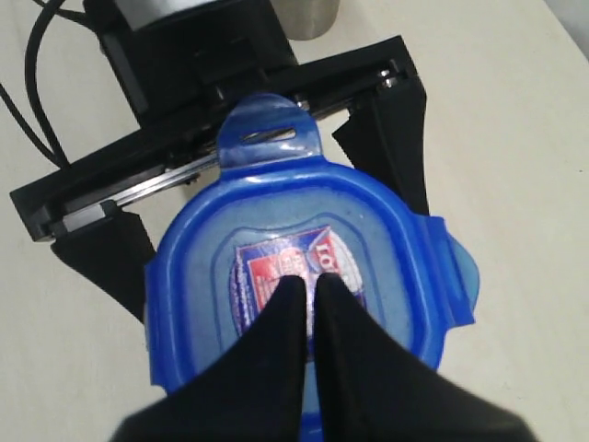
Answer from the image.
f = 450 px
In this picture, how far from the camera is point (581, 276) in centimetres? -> 31.3 centimeters
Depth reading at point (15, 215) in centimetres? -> 32.0 centimeters
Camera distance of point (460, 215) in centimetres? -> 32.9 centimeters
